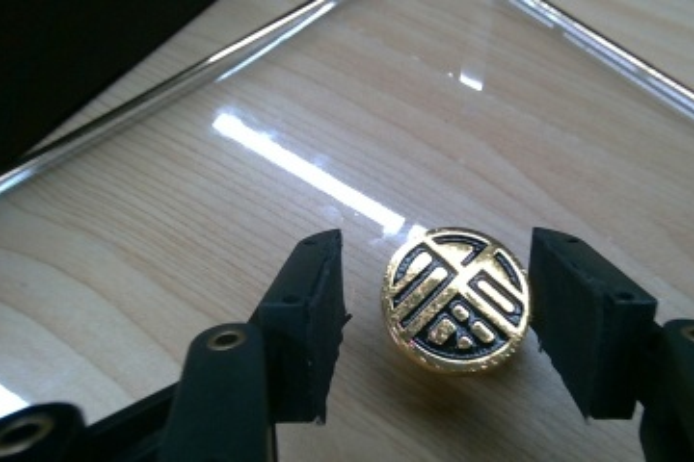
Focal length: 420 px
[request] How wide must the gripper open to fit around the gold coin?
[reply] 1.2 inches.
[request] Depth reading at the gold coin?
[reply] 3.7 inches.
